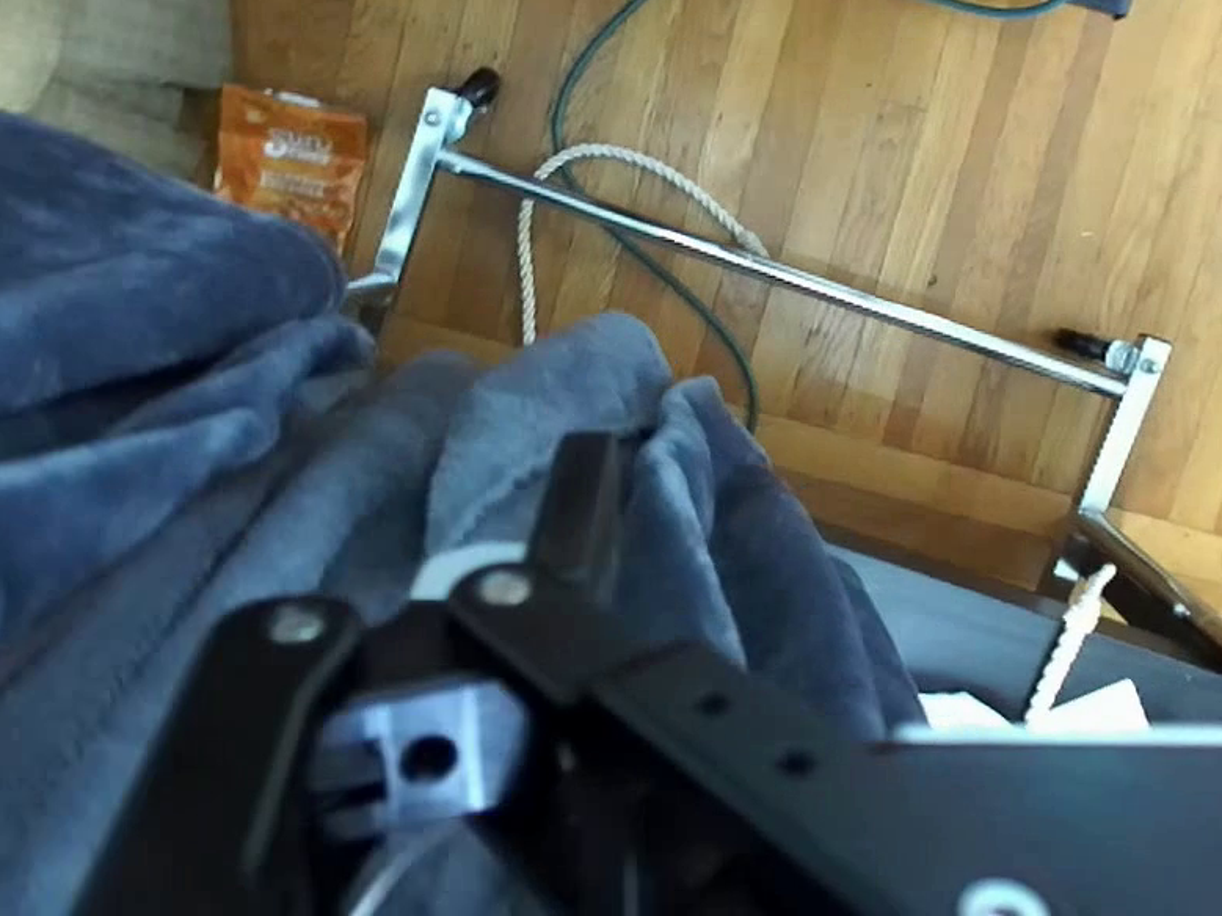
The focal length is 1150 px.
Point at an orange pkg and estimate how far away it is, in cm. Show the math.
Location: (292, 162)
Endpoints: (215, 137), (359, 185)
Apparent size = sqrt((359 - 215)**2 + (185 - 137)**2) = 152 px
Physical size ~ 14.4 cm
Depth = focal length * physical size / apparent size = 1150 * 14.4 / 152 = 108.9 cm
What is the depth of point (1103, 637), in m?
0.769
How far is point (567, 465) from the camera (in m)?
0.145
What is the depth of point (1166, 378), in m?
1.210
